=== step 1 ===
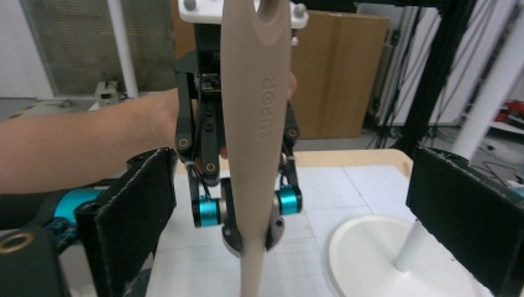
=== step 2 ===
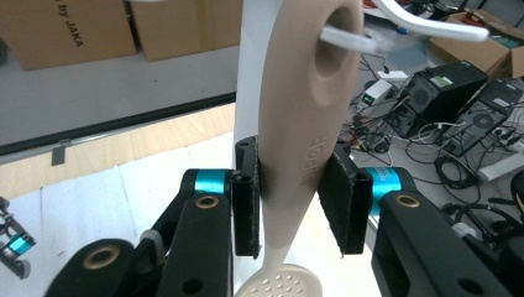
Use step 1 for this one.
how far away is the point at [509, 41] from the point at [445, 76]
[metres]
1.08 m or so.
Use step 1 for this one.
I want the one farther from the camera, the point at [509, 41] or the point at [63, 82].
That would be the point at [63, 82].
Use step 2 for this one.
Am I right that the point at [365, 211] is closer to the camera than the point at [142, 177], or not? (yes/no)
Yes
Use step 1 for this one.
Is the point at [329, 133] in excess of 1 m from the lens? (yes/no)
Yes
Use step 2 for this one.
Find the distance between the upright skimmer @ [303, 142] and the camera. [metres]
The upright skimmer @ [303, 142] sits about 0.08 m away.
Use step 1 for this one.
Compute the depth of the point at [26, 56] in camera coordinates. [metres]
The camera is 2.15 m from the point at [26, 56].
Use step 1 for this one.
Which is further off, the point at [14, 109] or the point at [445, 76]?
Farther: the point at [14, 109]
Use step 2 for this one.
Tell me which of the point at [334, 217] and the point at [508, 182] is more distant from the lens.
the point at [508, 182]
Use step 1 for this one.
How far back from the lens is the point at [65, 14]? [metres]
Depth: 2.00 m.
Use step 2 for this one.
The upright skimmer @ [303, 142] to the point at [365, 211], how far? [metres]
It comes to 0.03 m.
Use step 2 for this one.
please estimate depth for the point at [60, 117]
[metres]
1.35 m, roughly.
